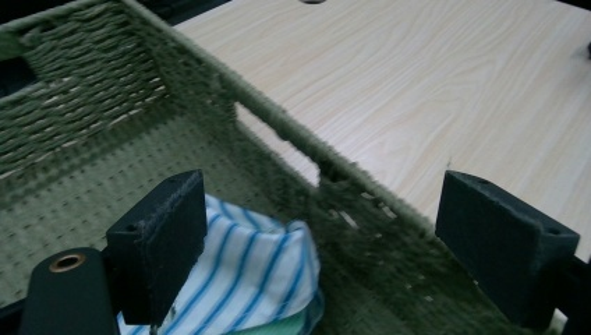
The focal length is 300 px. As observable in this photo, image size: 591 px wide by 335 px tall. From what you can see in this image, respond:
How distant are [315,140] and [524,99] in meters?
0.317

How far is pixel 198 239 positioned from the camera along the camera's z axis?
91 millimetres

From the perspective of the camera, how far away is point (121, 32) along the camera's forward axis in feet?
0.866

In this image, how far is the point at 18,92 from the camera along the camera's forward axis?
0.245 metres

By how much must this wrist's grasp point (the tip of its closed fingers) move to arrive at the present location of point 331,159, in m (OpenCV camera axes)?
(0.007, -0.011, 0.030)

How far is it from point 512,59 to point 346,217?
0.365 metres

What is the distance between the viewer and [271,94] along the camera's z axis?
1.130 feet

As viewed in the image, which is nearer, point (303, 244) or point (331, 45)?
point (303, 244)

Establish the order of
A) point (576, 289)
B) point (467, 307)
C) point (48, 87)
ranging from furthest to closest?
1. point (48, 87)
2. point (467, 307)
3. point (576, 289)

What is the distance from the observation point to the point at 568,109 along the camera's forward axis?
12.89 inches

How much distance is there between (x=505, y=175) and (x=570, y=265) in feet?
0.834

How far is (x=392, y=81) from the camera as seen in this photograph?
1.165 ft

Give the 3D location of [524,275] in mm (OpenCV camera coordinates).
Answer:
(50, 24, 66)

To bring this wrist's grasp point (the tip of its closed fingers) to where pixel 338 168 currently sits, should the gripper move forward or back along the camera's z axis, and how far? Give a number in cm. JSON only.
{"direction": "forward", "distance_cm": 3.0}

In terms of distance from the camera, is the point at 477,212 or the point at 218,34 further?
the point at 218,34

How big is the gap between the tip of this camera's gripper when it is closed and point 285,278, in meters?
0.057

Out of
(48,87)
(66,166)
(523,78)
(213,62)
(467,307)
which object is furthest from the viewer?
(523,78)

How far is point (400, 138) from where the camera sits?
30.3cm

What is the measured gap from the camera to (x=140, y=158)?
286 mm

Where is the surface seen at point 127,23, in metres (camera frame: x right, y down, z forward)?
(-0.148, -0.127, 0.263)

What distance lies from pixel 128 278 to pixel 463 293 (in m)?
0.132

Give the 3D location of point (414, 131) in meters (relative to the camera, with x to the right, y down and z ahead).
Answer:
(0.121, -0.037, 0.308)

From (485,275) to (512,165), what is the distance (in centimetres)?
26.1

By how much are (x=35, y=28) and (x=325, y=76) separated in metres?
0.268

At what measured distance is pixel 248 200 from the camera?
0.259 metres

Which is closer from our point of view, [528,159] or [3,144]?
[3,144]

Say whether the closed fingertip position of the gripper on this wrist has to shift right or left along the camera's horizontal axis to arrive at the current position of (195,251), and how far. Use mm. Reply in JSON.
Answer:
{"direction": "left", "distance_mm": 39}
